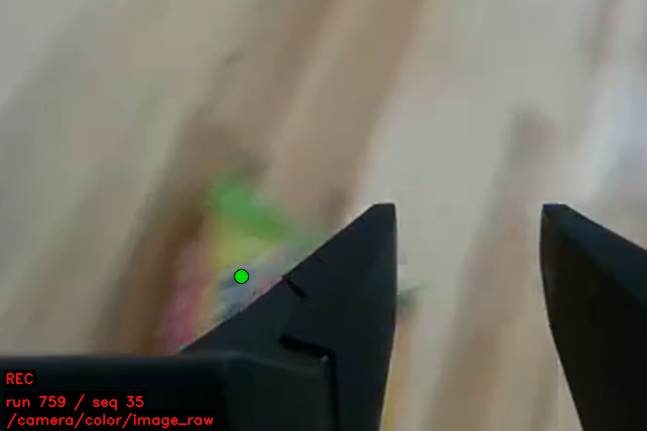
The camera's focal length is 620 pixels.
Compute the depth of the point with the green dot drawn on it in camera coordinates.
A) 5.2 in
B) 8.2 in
B) 8.2 in

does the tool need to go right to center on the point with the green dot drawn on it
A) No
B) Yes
A) No

